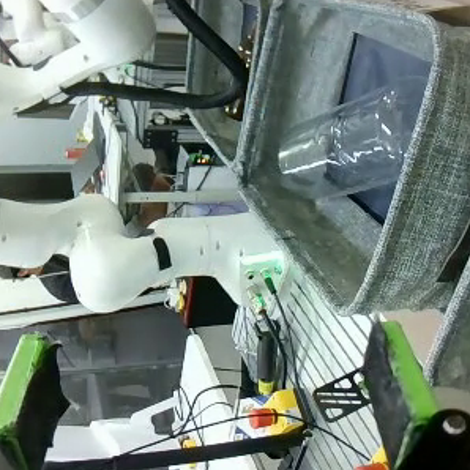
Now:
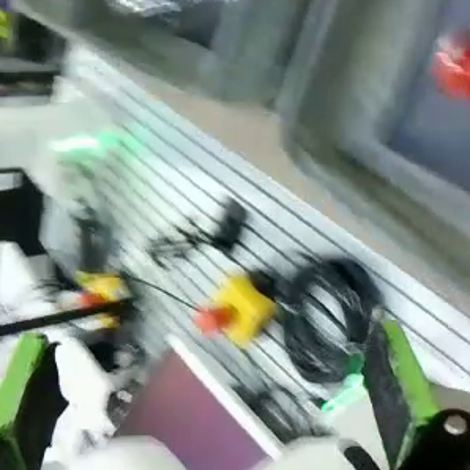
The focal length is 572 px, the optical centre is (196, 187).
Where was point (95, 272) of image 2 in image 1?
[274, 383]
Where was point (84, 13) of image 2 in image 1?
[254, 165]
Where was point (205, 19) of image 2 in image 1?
[378, 186]
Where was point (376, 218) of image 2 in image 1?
out of view
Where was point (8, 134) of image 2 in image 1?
[195, 245]
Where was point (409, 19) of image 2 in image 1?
out of view
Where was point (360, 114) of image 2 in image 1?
out of view
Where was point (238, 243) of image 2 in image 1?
hidden
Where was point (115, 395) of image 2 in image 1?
out of view
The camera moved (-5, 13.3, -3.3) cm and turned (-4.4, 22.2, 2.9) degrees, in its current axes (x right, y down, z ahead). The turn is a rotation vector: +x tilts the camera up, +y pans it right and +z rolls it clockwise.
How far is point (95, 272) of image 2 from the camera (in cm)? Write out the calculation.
Same point in image 1: (274, 383)
Lens distortion: too large to triangulate
Depth by eye ≈ 113.4 cm
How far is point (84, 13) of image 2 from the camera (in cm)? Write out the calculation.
Same point in image 1: (254, 165)
Lens distortion: too large to triangulate
Depth by eye ≈ 64.0 cm
